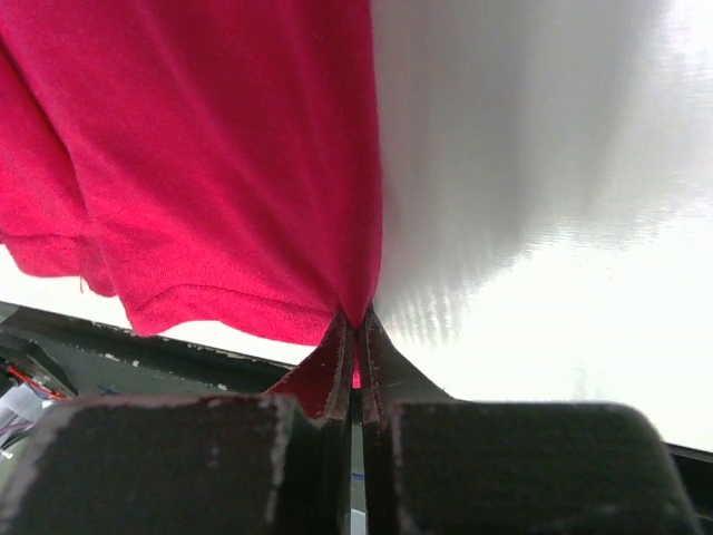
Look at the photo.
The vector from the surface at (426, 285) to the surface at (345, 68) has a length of 6.9 cm.
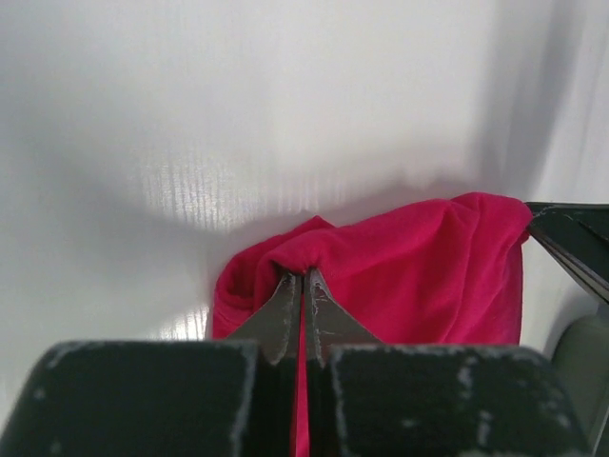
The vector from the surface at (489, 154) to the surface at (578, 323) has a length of 32.5 cm.
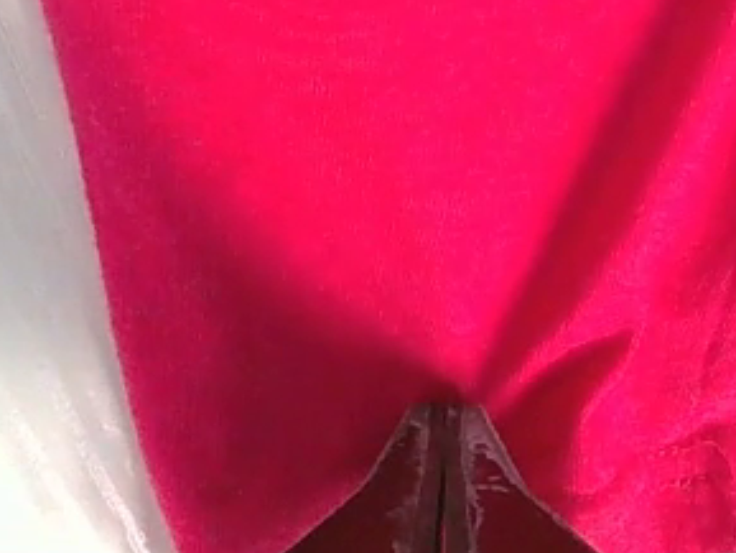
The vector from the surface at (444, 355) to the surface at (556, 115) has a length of 3.6 cm.
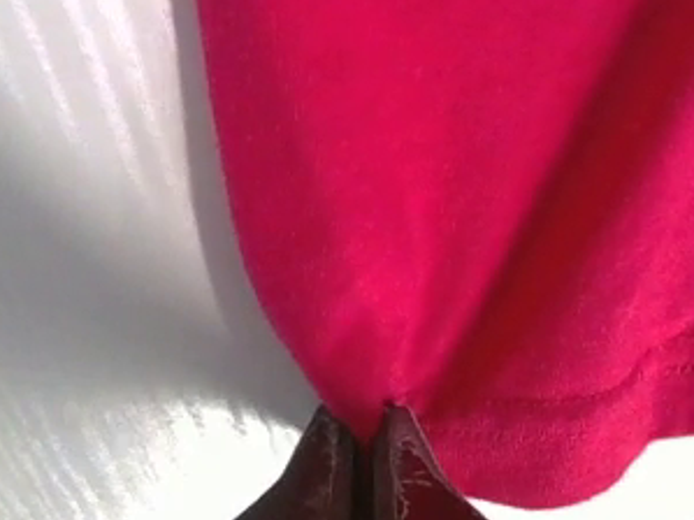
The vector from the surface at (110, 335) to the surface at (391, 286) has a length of 4.2 cm.
